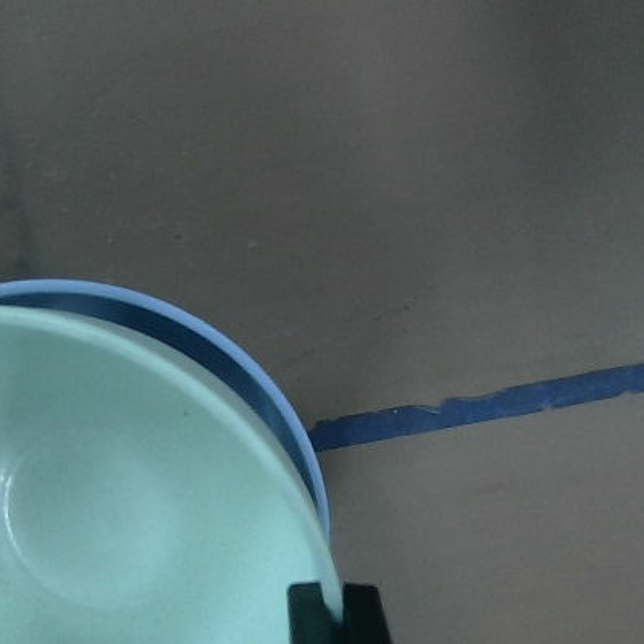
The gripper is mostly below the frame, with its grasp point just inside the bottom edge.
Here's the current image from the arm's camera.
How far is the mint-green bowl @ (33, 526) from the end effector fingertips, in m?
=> 0.092 meters
